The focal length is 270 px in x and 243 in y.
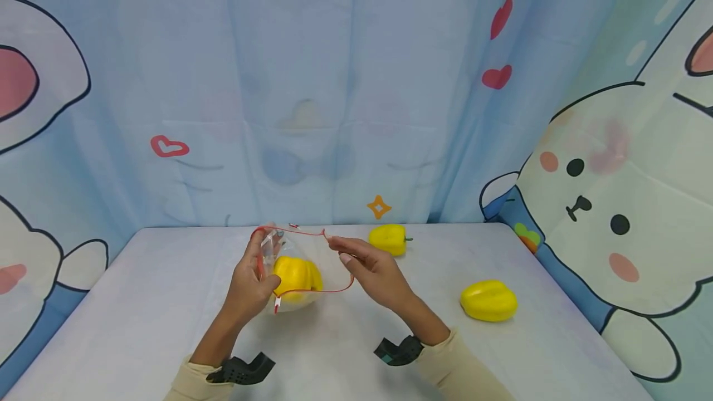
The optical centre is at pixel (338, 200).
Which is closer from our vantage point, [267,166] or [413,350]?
[413,350]

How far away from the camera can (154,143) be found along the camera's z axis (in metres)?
0.542

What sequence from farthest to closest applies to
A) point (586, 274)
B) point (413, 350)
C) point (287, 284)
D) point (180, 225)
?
point (180, 225) → point (586, 274) → point (287, 284) → point (413, 350)

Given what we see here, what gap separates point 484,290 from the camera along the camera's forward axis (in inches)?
20.26

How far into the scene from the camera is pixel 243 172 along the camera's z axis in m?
0.614

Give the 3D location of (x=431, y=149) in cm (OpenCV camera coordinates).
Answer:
(20.1, -12.3, 58.9)

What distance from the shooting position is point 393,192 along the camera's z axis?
2.278ft

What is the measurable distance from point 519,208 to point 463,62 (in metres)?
0.476

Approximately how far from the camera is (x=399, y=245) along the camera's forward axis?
2.074 feet

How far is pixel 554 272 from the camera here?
61.6cm

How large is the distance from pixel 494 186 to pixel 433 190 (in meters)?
0.150

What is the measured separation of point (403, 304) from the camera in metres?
0.360

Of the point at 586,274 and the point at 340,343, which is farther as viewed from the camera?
the point at 586,274

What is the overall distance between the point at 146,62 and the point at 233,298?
0.436 metres

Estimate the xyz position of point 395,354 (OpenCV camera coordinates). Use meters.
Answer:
(0.077, 0.227, 0.363)

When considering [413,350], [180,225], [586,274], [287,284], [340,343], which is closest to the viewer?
[413,350]

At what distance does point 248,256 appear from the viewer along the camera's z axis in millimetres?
391

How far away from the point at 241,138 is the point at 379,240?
38.8 centimetres

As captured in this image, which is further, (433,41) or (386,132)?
(386,132)

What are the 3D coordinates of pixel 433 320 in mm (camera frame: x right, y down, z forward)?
(128, 177, 365)

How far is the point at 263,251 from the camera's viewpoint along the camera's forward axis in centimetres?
43.0

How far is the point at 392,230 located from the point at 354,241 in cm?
25.7

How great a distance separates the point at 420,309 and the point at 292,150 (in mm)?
402
